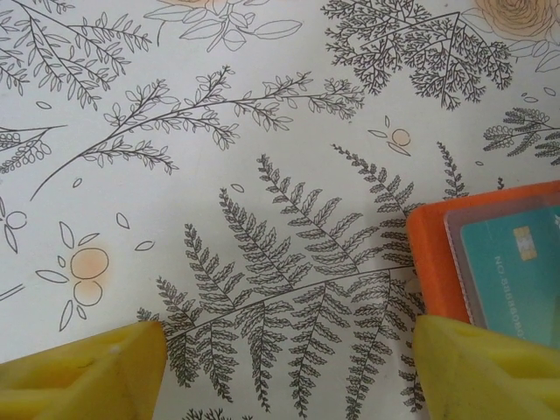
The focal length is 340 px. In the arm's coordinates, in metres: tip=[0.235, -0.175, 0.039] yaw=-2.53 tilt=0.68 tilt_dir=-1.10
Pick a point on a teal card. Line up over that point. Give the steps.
Teal card: pixel (512, 251)
Going straight down, the gripper lands at: (280, 325)
Offset right in the picture ≈ 0.074 m
Offset up in the picture ≈ 0.023 m
Picture right, in the arm's axes = (cos(yaw), sin(yaw)) = (cos(-2.53), sin(-2.53)) = (-0.819, -0.574)
Picture up, in the arm's axes = (-sin(yaw), cos(yaw)) = (0.574, -0.819)
Move = offset right × picture right + offset up × picture up = 0.074 × (-0.819, -0.574) + 0.023 × (0.574, -0.819) = (-0.047, -0.061) m
Target = tip + move = (0.235, -0.175) + (-0.047, -0.061) = (0.188, -0.236) m
Length of the move = √((-0.047)² + (-0.061)²) = 0.077 m
Lined up already (within 0.02 m)? 0.077 ≥ 0.02, so no
